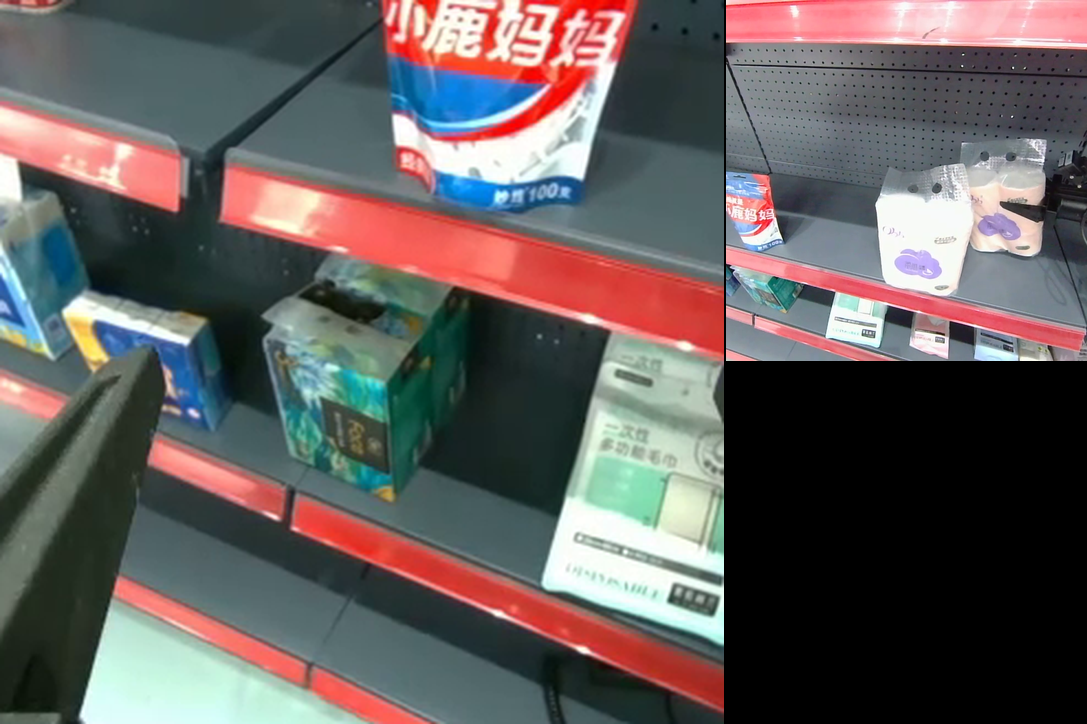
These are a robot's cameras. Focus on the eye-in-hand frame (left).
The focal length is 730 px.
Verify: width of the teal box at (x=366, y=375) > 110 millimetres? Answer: Yes
